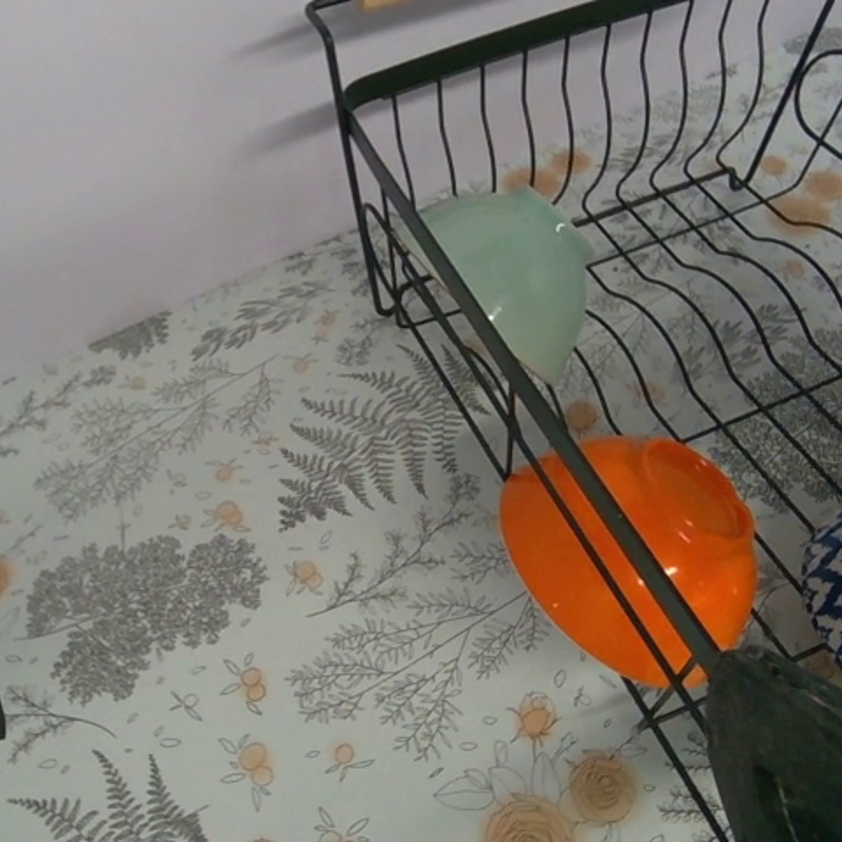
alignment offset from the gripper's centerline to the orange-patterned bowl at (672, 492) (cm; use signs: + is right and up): 13.2, -8.3
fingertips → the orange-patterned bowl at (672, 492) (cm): 24.8
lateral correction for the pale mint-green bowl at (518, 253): right
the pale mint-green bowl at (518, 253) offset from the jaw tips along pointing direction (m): 0.299
